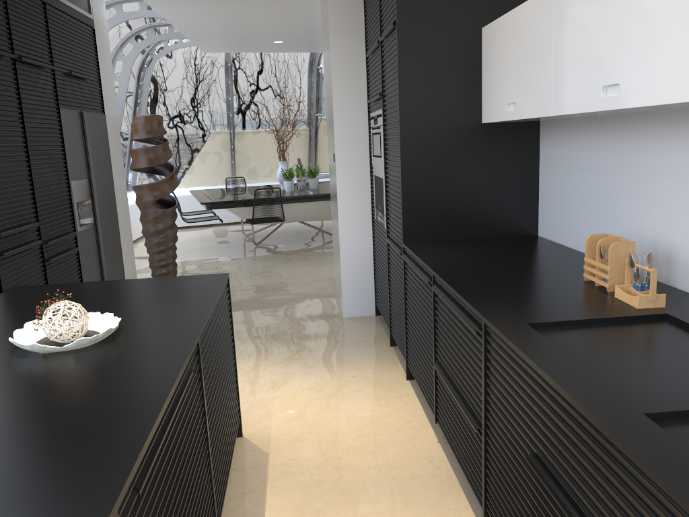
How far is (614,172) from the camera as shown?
2.66m

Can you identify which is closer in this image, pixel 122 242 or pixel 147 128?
pixel 122 242

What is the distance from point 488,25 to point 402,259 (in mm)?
1392

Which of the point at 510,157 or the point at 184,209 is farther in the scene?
the point at 184,209

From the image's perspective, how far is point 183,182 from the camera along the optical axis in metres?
11.3

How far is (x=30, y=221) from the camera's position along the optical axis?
395 centimetres

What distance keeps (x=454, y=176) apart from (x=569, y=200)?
65 cm

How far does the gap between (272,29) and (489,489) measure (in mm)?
6902

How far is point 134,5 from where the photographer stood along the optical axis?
7.51 metres

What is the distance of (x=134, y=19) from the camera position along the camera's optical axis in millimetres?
8163

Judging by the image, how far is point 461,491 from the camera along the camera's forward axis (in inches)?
98.3

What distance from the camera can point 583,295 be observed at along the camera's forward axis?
221 centimetres

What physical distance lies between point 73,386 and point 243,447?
150cm

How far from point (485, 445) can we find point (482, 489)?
0.18 meters

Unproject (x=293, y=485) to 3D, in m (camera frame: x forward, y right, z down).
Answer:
(2.59, -0.22, 0.99)

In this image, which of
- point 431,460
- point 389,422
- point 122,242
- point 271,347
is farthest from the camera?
point 122,242

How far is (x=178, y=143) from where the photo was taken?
36.0 feet

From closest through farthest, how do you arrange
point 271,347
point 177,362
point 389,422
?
point 177,362, point 389,422, point 271,347

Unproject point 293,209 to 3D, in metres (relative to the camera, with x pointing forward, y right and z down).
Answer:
(8.47, -0.73, -0.70)

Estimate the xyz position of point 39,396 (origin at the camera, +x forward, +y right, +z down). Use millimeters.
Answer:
(1527, -781, 352)

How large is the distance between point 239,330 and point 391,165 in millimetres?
1923

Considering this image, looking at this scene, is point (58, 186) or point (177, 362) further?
point (58, 186)

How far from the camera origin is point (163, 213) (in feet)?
21.5
